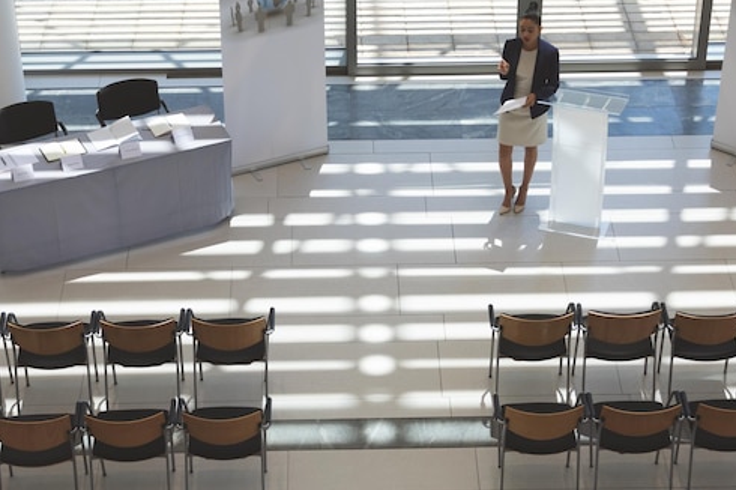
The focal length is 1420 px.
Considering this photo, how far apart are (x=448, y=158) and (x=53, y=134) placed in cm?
334

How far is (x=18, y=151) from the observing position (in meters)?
10.6

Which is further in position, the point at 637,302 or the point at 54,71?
the point at 54,71

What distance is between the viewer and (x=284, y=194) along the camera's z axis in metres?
11.6

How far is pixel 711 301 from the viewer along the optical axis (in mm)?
10166

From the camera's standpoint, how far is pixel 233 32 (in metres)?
11.2

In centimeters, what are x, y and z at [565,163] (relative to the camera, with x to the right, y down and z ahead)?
(151, -62, 1078)

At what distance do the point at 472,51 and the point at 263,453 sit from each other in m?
6.92

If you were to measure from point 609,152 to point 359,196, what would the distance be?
228 centimetres

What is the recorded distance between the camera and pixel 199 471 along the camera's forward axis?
8.58 metres

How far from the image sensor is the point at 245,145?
11789 mm

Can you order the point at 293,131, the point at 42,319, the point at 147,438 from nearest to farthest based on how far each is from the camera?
the point at 147,438
the point at 42,319
the point at 293,131

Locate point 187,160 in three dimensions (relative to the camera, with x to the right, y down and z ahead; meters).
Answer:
(-1.38, -0.65, 10.76)

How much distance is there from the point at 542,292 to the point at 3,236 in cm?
394

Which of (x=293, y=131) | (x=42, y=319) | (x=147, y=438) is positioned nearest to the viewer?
(x=147, y=438)

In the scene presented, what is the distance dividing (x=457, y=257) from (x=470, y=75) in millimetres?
3741

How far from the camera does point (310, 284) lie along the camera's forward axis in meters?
10.4

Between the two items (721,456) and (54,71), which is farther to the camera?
(54,71)

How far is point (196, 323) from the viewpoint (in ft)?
28.9

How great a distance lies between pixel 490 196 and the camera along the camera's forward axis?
1157 centimetres

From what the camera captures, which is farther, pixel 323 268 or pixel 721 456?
pixel 323 268

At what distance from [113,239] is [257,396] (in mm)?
2192

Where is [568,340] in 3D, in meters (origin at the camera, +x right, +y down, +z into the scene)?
(1.31, 0.62, 9.23)
